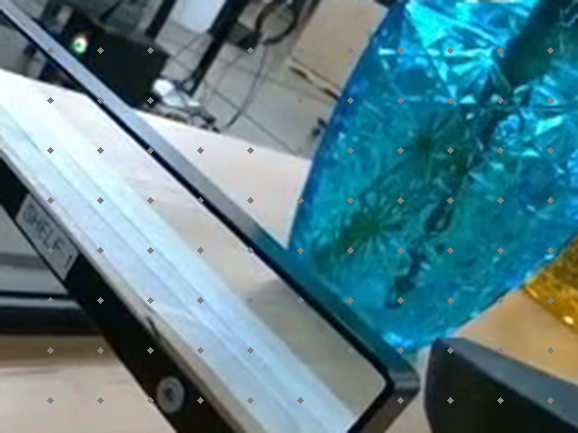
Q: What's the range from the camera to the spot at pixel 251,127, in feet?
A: 14.6 ft
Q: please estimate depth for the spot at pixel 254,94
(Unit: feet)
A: 15.3 ft
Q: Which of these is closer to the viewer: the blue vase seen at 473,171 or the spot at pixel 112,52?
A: the blue vase seen at 473,171
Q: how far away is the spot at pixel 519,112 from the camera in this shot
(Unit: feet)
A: 0.8 ft
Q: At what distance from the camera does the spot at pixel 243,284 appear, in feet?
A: 0.8 ft
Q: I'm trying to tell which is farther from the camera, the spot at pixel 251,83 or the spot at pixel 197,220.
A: the spot at pixel 251,83
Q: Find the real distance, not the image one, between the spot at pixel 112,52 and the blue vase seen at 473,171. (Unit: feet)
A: 11.6 ft
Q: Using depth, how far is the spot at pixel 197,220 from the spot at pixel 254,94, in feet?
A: 14.6 ft
